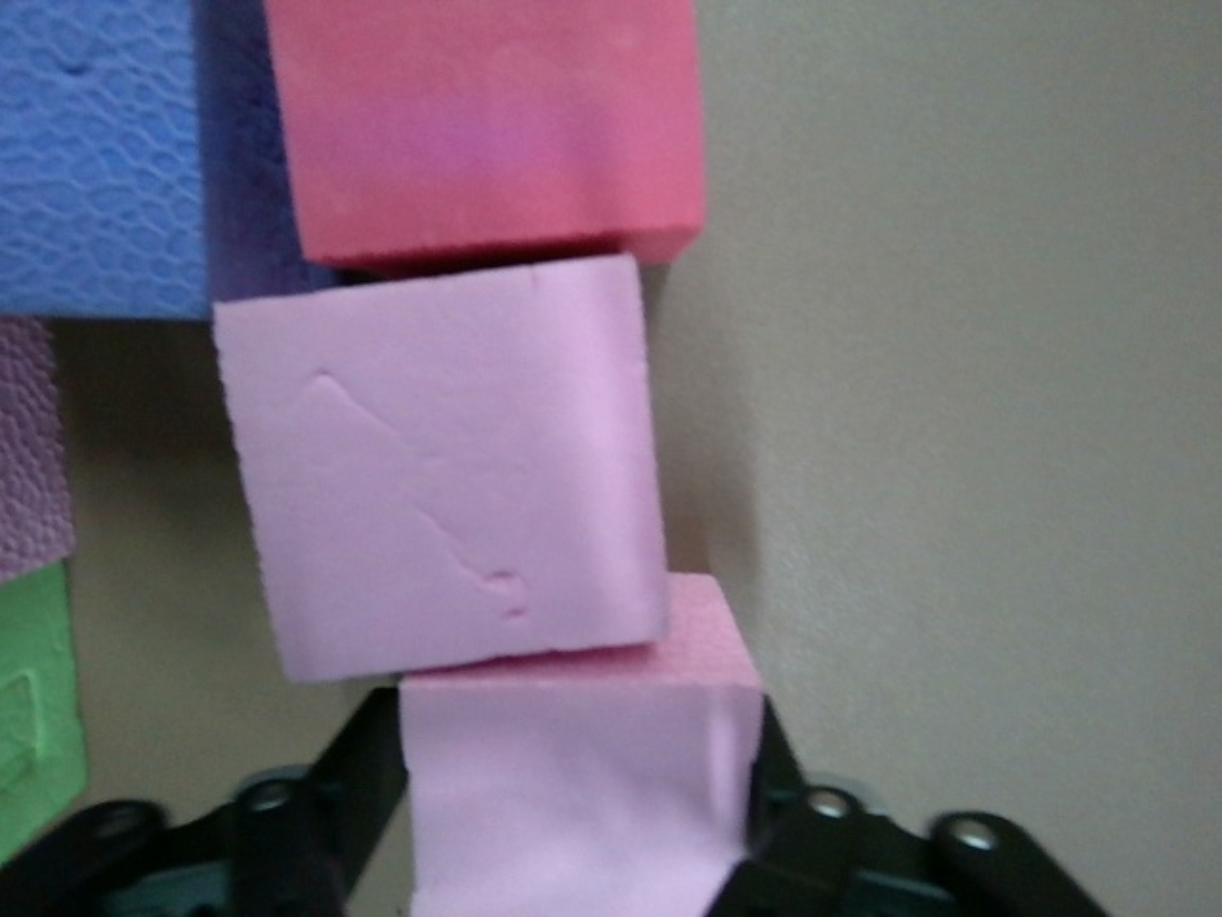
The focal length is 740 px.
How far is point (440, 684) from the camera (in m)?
0.121
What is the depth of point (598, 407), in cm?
11.0
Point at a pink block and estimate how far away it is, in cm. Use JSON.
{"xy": [573, 784], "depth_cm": 12.7}
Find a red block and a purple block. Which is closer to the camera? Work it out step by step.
Red block: at (478, 123), depth: about 10.3 cm
Purple block: at (27, 449), depth: about 15.6 cm
Comparison: 10.3 < 15.6
Closer to the camera: red block
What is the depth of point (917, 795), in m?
0.188
